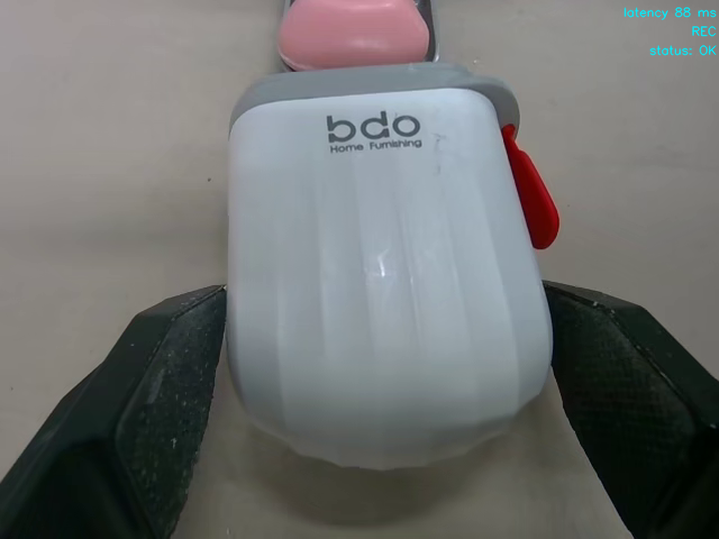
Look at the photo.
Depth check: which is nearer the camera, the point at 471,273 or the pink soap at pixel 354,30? The point at 471,273
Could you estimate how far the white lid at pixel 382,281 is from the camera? 7.9 cm
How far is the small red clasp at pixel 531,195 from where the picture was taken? 10.4 cm
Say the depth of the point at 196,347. 8.4 cm
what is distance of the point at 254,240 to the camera 8.5 cm
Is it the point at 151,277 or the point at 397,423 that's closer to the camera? The point at 397,423
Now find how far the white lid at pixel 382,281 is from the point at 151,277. 7.8 cm
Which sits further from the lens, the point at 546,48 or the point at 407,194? The point at 546,48
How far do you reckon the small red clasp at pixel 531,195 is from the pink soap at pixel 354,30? 7.4 cm
